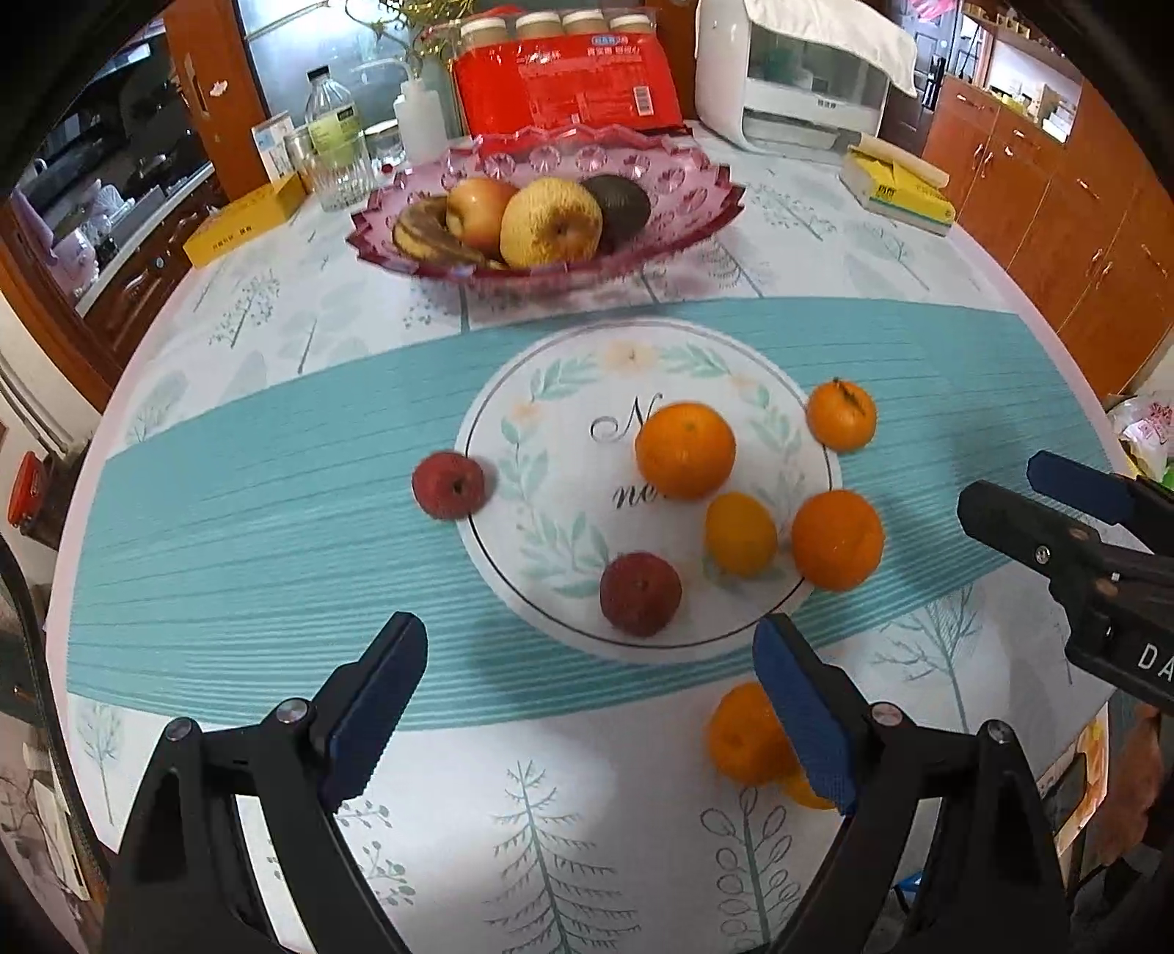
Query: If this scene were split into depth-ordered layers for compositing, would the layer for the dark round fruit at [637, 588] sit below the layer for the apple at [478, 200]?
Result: no
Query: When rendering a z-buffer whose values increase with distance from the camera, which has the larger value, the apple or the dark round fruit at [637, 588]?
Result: the apple
